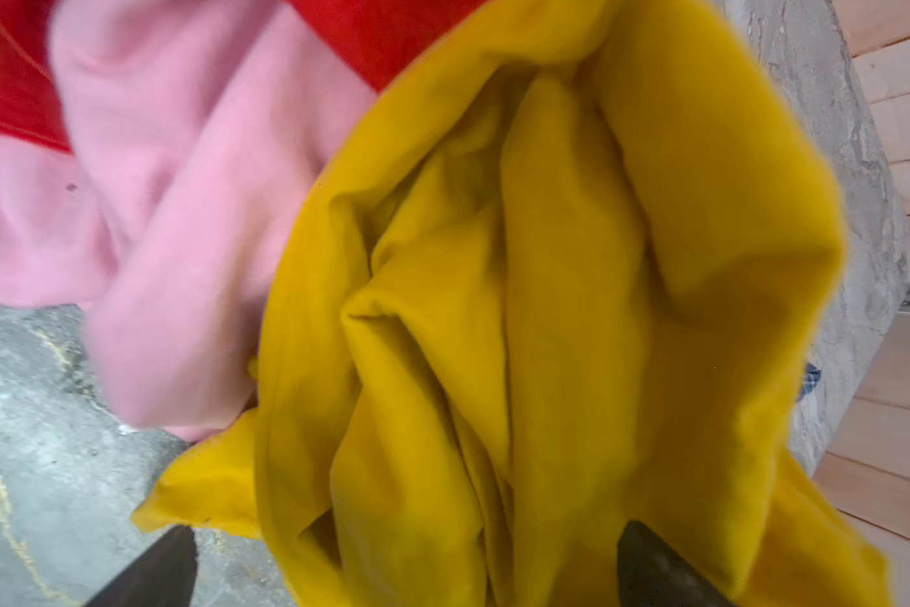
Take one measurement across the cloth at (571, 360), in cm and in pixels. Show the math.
Actual size ~ 14.6 cm
Opposite edges: (317, 182), (885, 580)
Size in the image = sqrt((885 - 317)**2 + (580 - 182)**2) = 694 px
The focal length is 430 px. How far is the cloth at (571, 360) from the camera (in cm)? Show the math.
Depth = focal length * actual size / size in the image = 430 * 14.6 / 694 = 9.0 cm
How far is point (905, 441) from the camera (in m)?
0.447
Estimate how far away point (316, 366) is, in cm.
10.3
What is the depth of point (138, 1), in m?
0.082
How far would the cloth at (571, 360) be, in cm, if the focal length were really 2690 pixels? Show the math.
Depth = focal length * actual size / size in the image = 2690 * 14.6 / 694 = 56.6 cm
